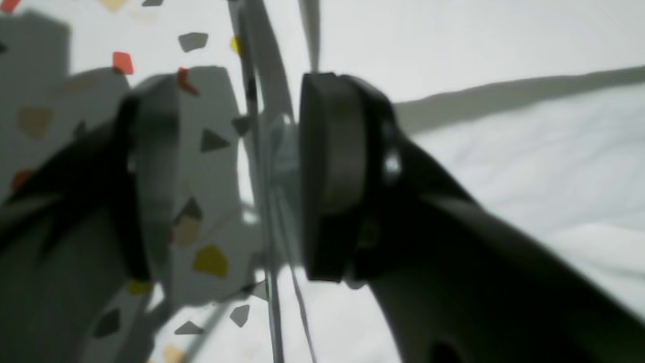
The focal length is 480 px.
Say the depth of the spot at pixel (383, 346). Looks like 18.6 centimetres.
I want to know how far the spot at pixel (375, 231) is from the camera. 8.8 centimetres, roughly.
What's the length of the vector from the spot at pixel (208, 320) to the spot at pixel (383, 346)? Around 6.4 centimetres, point to point.
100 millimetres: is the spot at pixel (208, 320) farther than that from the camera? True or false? true
